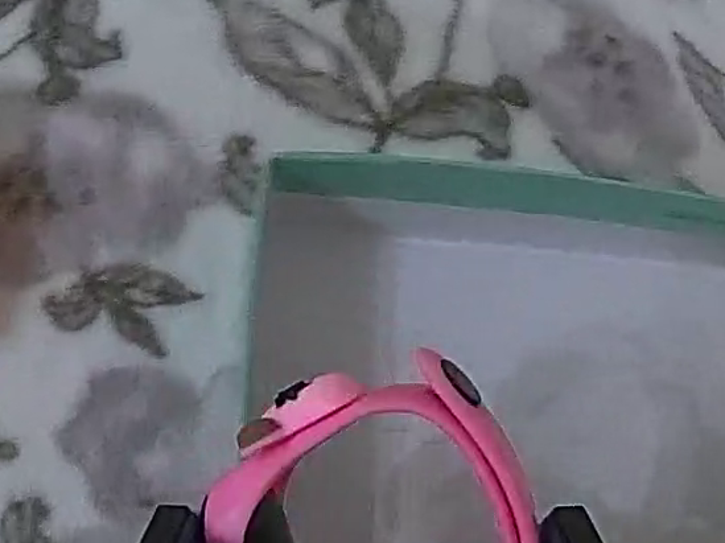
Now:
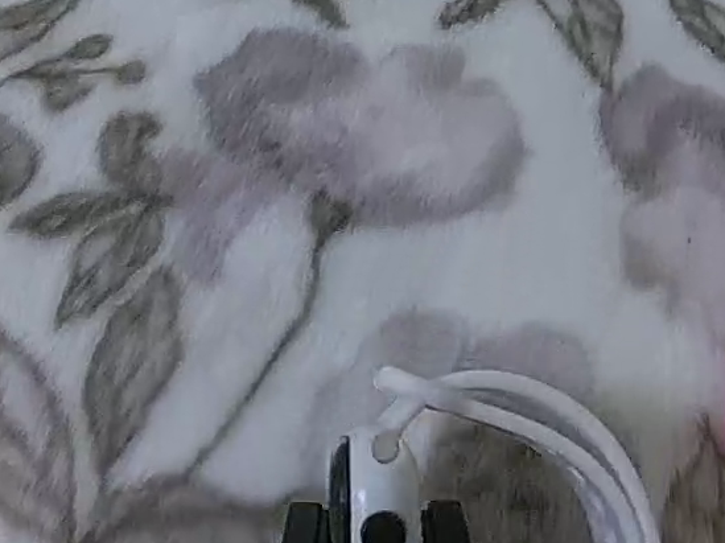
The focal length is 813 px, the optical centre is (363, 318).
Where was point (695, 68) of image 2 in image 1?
out of view
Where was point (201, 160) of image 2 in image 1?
out of view
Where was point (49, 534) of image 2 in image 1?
out of view
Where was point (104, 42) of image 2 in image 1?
out of view
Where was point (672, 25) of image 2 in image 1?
out of view
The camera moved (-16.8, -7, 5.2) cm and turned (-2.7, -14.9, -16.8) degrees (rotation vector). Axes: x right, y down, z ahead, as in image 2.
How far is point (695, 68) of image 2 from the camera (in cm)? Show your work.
Same point in image 1: out of view, so can't triangulate
Depth by eye: about 17.2 cm
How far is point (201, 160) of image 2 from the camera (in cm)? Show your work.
Same point in image 1: out of view, so can't triangulate
Depth by eye: about 16.2 cm
